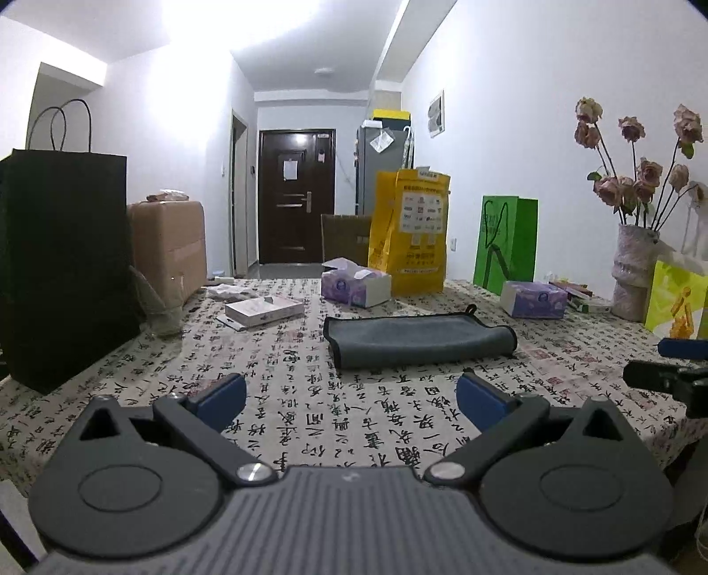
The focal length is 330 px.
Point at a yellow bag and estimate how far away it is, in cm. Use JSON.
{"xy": [409, 220], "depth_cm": 74.4}
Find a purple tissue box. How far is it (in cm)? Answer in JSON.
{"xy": [536, 300], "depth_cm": 62.8}
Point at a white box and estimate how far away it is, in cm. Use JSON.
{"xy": [259, 310], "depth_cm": 59.7}
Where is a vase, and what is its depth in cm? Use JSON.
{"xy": [635, 258], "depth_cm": 57.8}
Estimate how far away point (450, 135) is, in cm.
213.2
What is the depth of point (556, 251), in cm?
111.4
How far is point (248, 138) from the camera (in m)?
4.12
